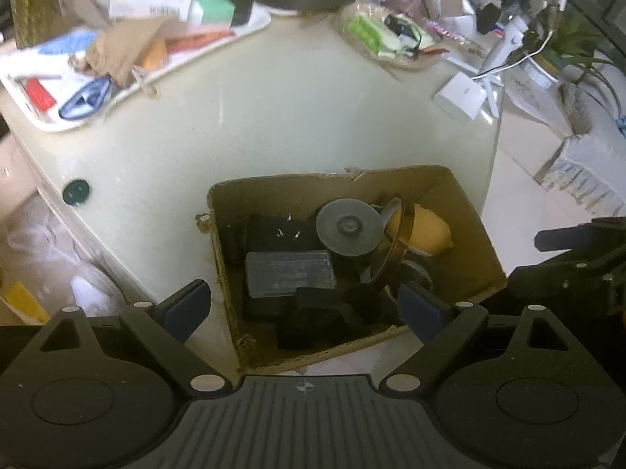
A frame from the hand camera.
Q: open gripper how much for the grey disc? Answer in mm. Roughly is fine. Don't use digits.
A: fifty-eight millimetres
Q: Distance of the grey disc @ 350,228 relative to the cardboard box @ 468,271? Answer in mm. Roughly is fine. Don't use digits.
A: one hundred twenty-eight millimetres
